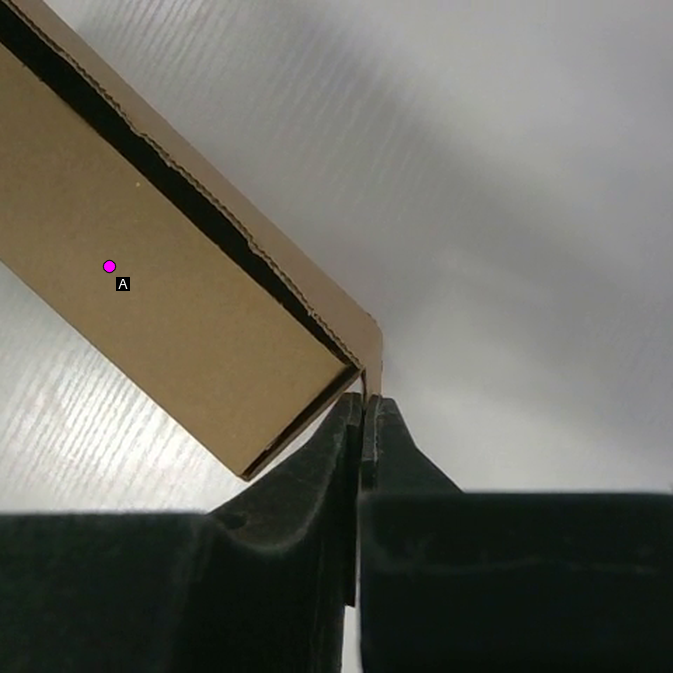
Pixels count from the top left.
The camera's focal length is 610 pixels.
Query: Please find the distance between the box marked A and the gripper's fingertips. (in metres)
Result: 0.085 m.
